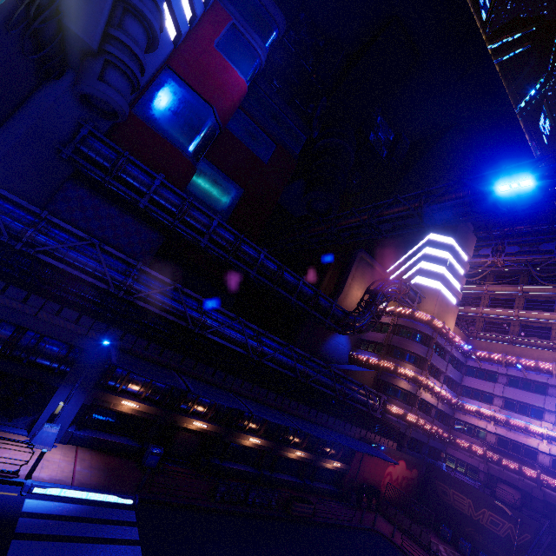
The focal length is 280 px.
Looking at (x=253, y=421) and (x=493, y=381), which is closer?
(x=253, y=421)

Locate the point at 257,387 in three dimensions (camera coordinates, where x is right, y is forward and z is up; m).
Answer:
(-1.63, 22.25, -8.80)

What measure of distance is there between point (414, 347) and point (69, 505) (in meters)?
35.6

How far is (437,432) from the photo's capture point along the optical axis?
35.7m

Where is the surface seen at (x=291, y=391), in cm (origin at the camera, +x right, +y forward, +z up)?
(117, 2420, -987)

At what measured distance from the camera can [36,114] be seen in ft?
51.4

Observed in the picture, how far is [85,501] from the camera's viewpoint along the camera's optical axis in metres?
12.6

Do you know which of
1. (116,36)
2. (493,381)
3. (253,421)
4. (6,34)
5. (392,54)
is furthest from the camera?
(392,54)

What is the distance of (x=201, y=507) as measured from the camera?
15859mm

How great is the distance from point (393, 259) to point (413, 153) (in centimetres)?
3697

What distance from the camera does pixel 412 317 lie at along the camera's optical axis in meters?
37.4

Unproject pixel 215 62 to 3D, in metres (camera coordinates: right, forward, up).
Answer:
(-5.64, 24.88, 19.24)

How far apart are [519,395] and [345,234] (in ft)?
101

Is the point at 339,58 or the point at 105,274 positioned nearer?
the point at 105,274

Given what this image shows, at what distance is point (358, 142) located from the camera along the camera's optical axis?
61406mm

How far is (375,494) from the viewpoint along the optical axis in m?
28.8

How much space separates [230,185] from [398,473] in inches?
1536

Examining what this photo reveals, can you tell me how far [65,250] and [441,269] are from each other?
143ft

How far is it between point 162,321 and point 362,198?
62.0 meters

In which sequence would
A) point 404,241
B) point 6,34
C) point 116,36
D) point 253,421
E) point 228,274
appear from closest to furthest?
point 6,34
point 116,36
point 253,421
point 228,274
point 404,241

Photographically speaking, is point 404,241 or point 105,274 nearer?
point 105,274

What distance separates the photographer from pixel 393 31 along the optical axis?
1975 inches

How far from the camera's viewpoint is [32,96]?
15.6 m
